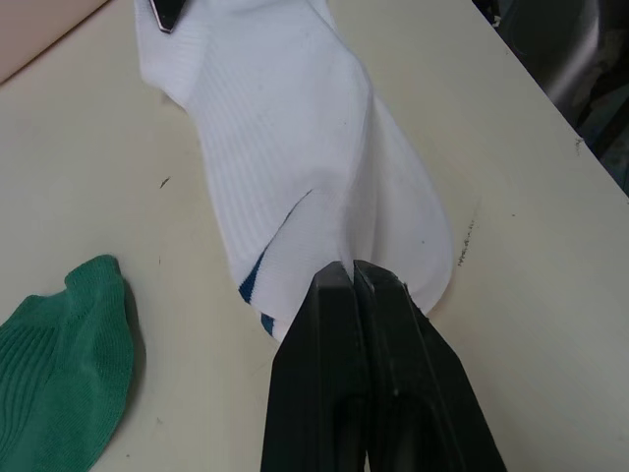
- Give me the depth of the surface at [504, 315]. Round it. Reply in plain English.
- It's 11 centimeters away.
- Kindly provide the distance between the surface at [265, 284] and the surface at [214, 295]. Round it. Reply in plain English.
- Roughly 5 centimeters.
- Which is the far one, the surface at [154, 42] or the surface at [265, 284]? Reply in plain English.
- The surface at [154, 42] sits farther back.
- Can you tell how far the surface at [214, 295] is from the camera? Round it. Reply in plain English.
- Its depth is about 16 centimeters.
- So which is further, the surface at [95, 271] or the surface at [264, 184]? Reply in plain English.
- It would be the surface at [95, 271].
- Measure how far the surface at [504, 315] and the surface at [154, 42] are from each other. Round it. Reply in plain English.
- ~21 centimeters
